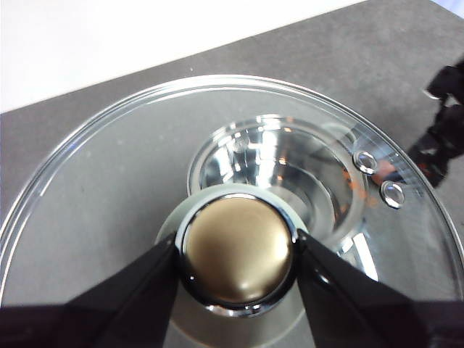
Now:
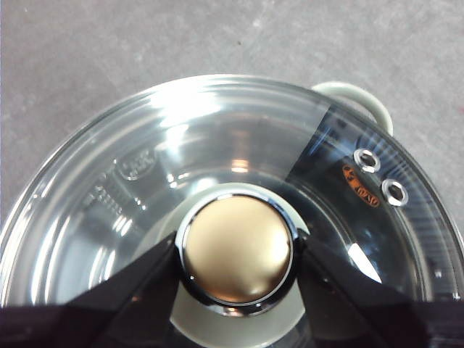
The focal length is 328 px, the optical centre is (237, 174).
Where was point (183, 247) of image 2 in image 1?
moved
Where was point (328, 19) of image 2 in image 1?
[355, 102]
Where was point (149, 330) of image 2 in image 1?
on the gripper
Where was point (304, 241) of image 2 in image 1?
on the gripper
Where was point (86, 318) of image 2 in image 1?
on the gripper
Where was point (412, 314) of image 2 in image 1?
on the gripper
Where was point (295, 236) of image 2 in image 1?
on the gripper
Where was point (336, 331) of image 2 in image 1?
on the gripper
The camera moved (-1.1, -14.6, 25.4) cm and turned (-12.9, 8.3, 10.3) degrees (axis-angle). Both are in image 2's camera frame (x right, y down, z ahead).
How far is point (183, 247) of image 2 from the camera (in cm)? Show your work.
In image 1: it moved, so can't triangulate
Depth ≈ 11.2 cm
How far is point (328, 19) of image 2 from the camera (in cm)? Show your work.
In image 1: (355, 102)
Lens distortion: small
Corrected for the turn = (355, 102) rotated by (12.9, -8.3, -10.3) degrees = (289, 7)
Shift in x = 289 - 328 = -39 px
Pixels from centre = 289 - 237 = 52 px
Depth = (focal length * move right - pixels from centre * move ahead) / shift = (328 * (-1.1) - 52 * 25.4) / (-39) = (-360.8 - 1320.8) / (-39) = -1681.6 / (-39) = 43.1 cm
